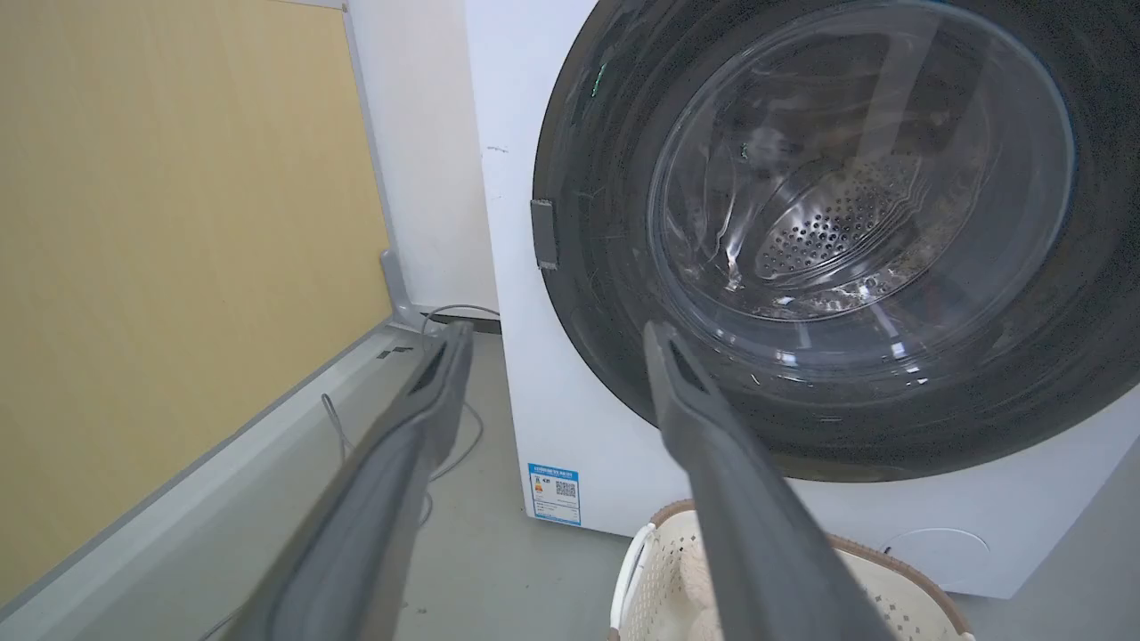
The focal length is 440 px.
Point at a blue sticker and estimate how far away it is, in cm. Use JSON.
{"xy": [554, 492], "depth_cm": 59.8}
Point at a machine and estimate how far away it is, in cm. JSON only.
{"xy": [517, 356], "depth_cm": 49.9}
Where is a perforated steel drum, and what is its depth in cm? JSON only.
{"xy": [837, 223], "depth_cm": 39.9}
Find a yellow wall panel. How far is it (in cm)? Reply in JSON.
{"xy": [179, 223], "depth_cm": 65.0}
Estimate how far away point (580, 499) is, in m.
0.59
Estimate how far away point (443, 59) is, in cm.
90.0
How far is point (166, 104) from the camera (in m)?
0.61
